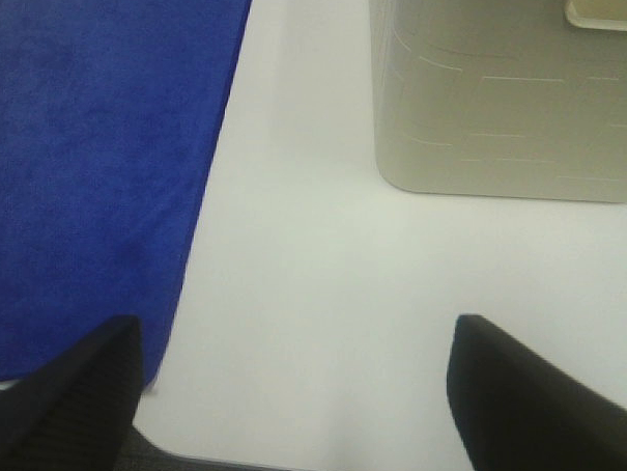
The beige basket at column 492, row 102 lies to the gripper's right.
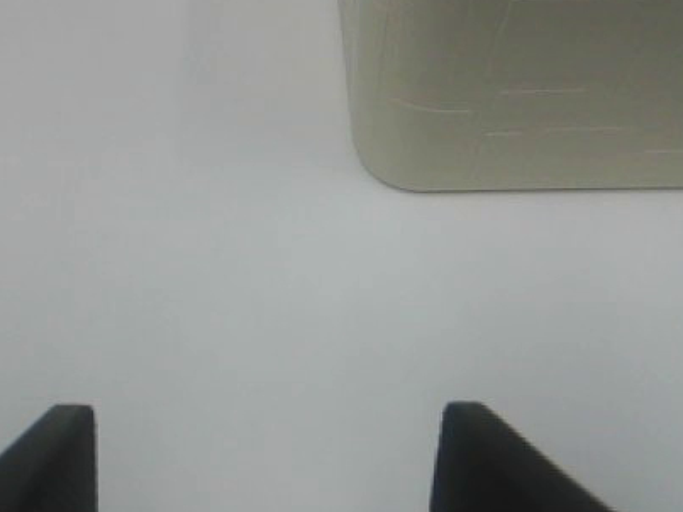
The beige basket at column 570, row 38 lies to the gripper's right.
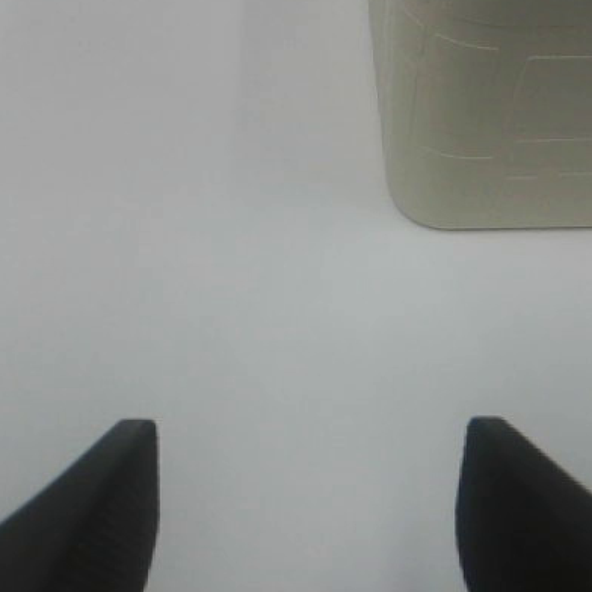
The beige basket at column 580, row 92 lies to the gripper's right.
